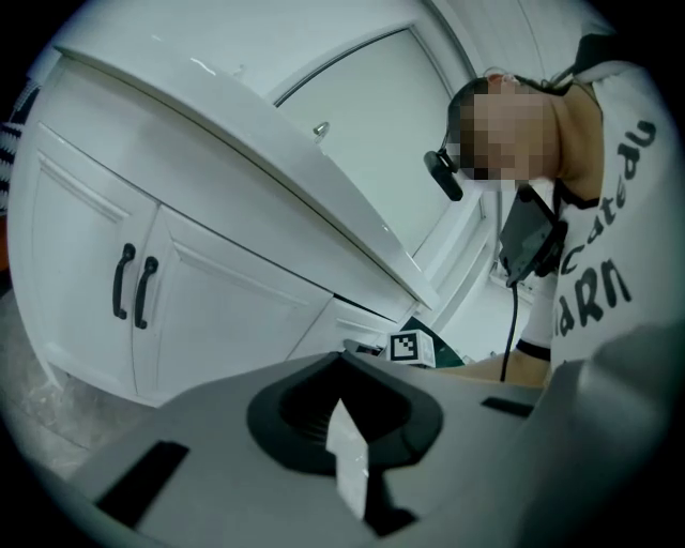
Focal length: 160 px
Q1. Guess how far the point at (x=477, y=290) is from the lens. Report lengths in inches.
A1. 111 in

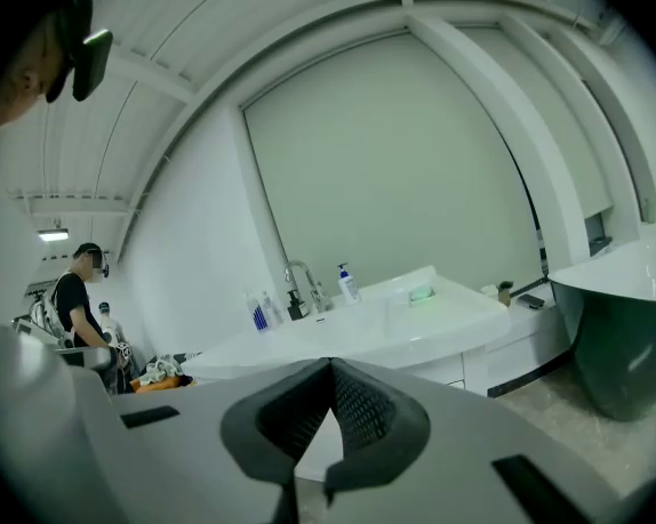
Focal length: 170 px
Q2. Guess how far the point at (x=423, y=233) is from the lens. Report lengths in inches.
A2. 32 in

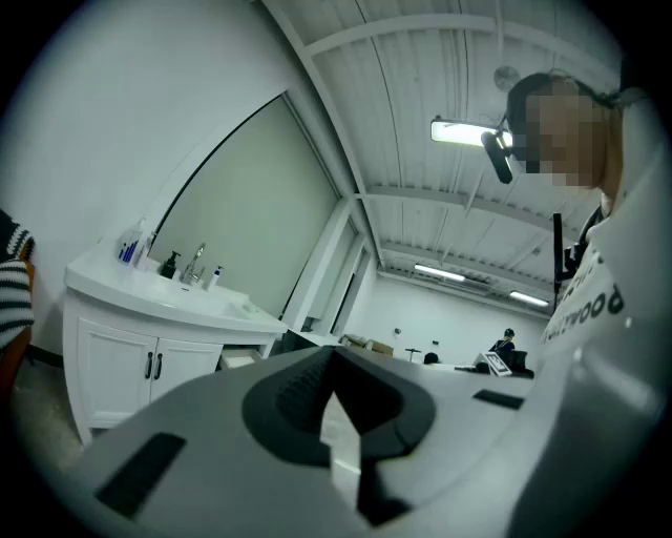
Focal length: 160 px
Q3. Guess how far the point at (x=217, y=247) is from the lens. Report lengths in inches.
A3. 40 in

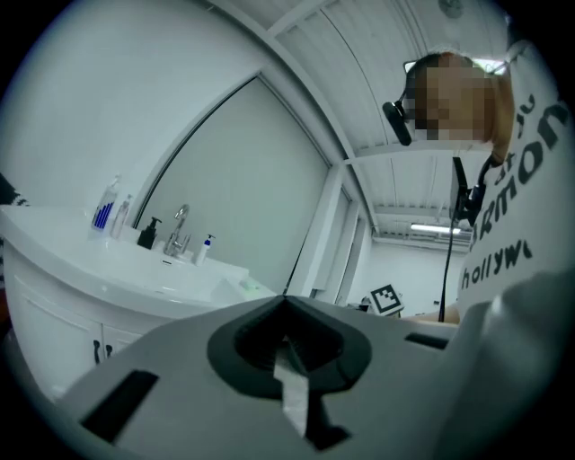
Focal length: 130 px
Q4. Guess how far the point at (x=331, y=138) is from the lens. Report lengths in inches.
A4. 60 in

